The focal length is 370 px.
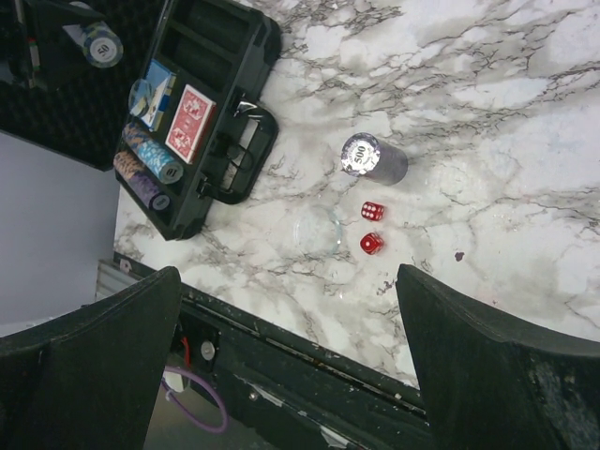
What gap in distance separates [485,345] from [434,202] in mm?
300

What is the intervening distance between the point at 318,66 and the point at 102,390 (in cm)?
43.0

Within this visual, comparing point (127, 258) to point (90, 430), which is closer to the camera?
point (90, 430)

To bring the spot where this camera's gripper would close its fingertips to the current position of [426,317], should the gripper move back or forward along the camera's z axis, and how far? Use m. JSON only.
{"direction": "back", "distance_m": 0.035}

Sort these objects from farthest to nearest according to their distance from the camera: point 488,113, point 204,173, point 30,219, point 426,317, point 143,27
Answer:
point 30,219, point 143,27, point 204,173, point 488,113, point 426,317

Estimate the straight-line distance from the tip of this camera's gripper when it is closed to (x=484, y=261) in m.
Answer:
0.249

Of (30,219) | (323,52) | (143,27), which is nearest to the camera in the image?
(323,52)

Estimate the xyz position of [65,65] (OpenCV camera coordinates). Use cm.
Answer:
(-24.0, -16.4, 36.6)

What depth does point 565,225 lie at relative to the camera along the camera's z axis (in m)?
0.295

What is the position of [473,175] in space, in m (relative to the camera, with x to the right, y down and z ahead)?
(0.158, -0.048, 0.337)

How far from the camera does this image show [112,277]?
0.742 metres

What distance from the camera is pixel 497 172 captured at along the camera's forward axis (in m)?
0.326

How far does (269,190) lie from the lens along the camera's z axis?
0.488 metres

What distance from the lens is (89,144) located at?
622 millimetres

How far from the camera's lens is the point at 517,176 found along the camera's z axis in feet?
1.035

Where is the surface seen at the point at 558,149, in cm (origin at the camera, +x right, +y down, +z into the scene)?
(21.0, -6.4, 29.8)

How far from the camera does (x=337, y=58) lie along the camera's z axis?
16.85 inches

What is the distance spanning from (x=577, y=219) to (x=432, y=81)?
0.593ft

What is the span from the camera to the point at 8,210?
63.3cm

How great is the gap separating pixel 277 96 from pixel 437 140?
22.5 centimetres

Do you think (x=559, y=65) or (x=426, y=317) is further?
(x=559, y=65)

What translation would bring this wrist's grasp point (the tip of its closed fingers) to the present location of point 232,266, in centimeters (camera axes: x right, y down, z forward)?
(-9.5, 3.7, 37.9)

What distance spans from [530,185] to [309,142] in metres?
0.242

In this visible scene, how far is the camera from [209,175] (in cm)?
49.9

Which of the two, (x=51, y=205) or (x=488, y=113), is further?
(x=51, y=205)

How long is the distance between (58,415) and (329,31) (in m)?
0.459

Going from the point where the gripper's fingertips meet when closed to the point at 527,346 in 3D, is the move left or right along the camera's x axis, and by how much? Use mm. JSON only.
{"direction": "right", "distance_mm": 47}
